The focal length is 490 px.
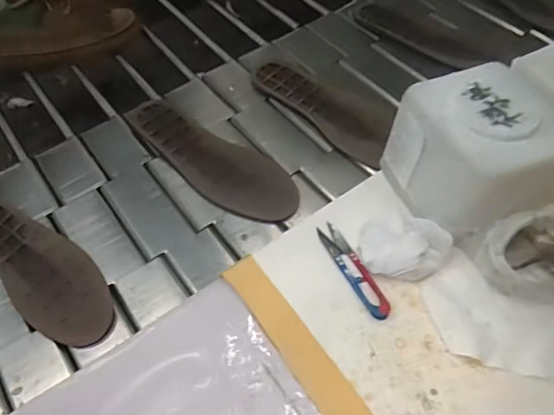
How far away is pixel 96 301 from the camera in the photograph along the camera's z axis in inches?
19.31

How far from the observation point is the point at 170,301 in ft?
1.625

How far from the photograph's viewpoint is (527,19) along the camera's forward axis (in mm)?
768

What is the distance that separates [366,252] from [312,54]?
37.9cm

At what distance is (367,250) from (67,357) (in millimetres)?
301

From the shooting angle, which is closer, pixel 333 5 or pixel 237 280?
pixel 237 280

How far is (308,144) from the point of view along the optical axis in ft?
2.058

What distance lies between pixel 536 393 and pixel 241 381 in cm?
23.2

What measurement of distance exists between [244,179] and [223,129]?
0.106m

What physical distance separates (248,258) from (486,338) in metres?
0.213

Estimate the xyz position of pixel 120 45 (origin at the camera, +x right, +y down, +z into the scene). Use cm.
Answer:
(-23.5, -24.4, 72.6)

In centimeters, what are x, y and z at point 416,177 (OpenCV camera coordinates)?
(13.0, -2.8, 47.2)

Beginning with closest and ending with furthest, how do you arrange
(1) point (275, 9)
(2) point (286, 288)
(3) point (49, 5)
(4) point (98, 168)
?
(2) point (286, 288)
(4) point (98, 168)
(3) point (49, 5)
(1) point (275, 9)

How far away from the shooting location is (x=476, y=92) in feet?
1.426

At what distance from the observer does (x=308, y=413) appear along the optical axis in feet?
1.254

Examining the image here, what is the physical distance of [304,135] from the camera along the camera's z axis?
63.3cm

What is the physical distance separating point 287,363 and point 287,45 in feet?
1.620

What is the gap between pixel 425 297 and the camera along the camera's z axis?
0.443 metres

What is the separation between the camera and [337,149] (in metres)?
0.614

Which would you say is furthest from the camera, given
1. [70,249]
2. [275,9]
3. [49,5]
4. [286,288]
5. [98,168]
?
[275,9]

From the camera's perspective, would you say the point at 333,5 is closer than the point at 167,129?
No

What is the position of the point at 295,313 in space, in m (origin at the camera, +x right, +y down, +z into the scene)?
(0.016, 0.092, 0.430)

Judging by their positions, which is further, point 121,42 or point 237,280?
point 121,42
